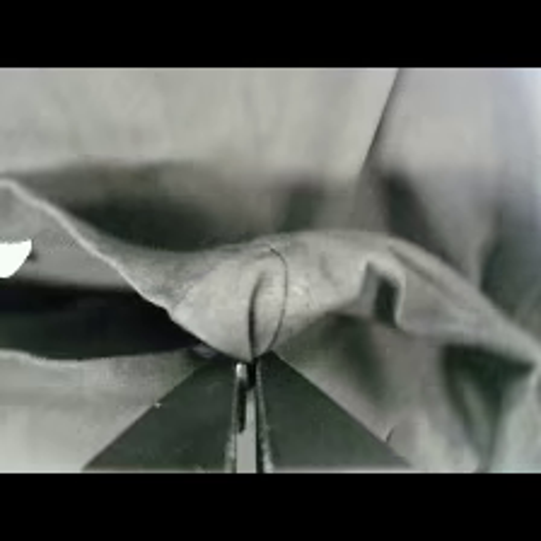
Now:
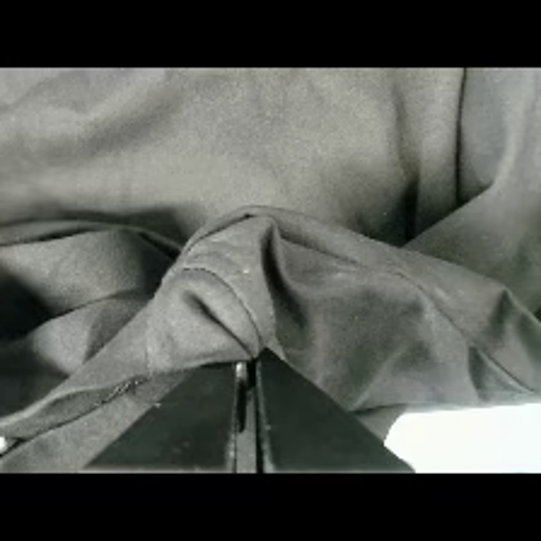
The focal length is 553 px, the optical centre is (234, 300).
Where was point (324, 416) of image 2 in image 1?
on the gripper
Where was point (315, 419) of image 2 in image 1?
on the gripper
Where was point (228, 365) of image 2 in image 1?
on the gripper
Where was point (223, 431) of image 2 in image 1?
on the gripper
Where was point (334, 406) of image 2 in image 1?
on the gripper
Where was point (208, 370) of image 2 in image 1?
on the gripper
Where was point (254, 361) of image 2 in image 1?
on the gripper
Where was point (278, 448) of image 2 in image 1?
on the gripper
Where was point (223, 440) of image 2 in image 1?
on the gripper
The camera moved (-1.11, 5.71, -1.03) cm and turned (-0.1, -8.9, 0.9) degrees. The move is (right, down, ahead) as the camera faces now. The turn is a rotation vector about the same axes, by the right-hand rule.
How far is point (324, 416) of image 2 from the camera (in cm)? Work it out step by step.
Same point in image 1: it moves with the camera, so can't triangulate
Depth: about 11.5 cm
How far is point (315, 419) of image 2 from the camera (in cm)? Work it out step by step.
Same point in image 1: it moves with the camera, so can't triangulate
Depth: about 11.4 cm
